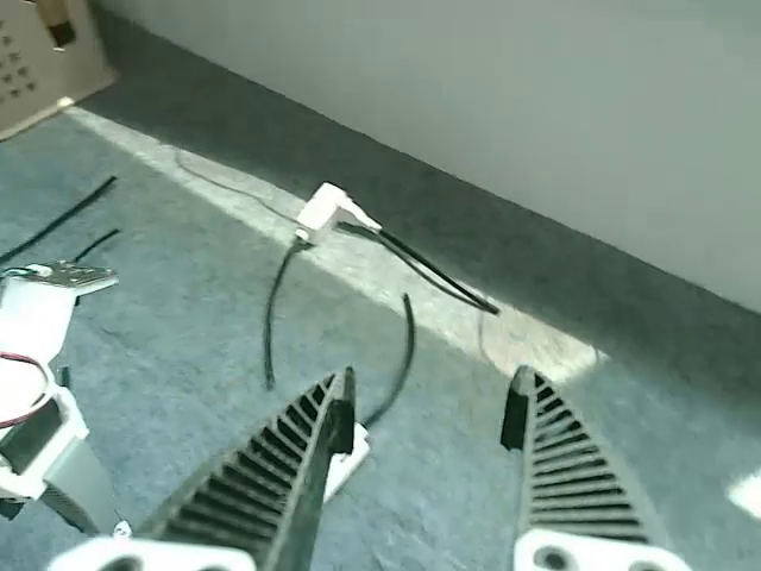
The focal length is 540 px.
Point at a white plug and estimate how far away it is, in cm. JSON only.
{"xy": [328, 207], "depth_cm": 45.1}
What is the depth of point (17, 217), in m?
0.46
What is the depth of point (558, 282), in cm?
45.5
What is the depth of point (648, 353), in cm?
42.4
